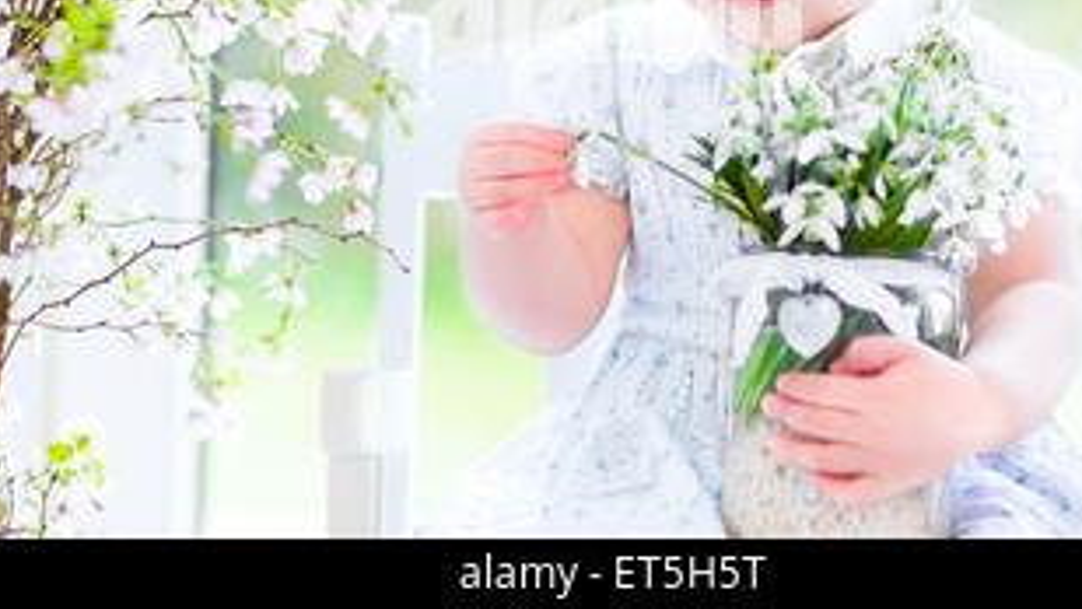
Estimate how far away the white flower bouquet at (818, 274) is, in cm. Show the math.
Edges: (838, 43), (838, 538)
Physical size ≈ 19.2 cm
Size in pixels = 538 − 43 = 495 px
Focal length ≈ 5150 px
Distance from the camera = focal length × physical size / size in pixels = 5150 × 19.2 / 495 = 199.8 cm
